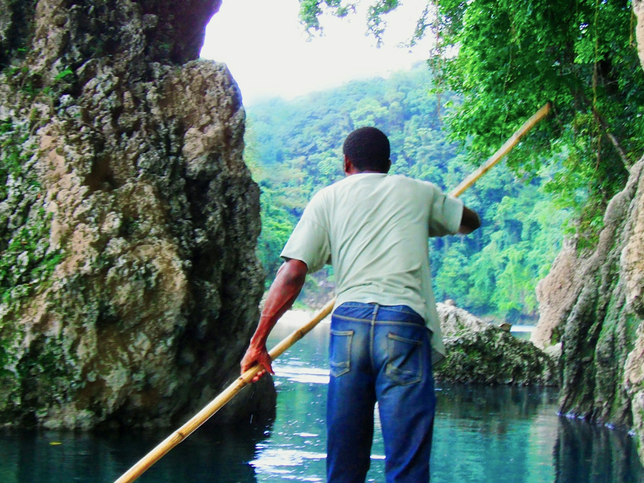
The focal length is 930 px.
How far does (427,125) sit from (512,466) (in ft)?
225

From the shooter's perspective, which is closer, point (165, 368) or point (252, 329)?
point (165, 368)

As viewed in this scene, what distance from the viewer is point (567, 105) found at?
17.9 m

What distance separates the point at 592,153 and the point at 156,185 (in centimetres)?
1058

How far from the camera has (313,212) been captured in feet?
13.3

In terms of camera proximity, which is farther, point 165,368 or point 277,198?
point 277,198

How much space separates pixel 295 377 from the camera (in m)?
22.8

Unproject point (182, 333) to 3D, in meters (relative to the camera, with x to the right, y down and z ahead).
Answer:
(-1.81, 1.20, 11.86)

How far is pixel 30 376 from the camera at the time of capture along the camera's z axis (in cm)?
1139

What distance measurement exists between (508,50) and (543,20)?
1254 mm

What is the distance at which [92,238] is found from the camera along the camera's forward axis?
11554mm

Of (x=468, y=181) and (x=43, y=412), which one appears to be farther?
(x=43, y=412)

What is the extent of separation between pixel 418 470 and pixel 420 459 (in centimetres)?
5

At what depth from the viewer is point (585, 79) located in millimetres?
17436

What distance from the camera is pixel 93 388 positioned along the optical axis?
37.5 ft

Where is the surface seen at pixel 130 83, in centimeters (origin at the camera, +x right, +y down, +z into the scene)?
(-269, -220, 1309)

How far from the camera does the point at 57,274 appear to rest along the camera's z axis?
37.4 feet

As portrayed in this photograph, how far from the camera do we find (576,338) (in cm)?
1671

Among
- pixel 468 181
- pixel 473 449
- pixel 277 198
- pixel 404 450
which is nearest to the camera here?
pixel 404 450

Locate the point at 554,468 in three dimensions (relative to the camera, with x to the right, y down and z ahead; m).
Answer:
(2.73, 2.68, 10.85)

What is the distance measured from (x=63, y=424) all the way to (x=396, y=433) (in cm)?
866

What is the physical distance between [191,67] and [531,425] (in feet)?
25.7

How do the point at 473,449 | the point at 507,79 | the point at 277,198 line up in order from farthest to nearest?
1. the point at 277,198
2. the point at 507,79
3. the point at 473,449
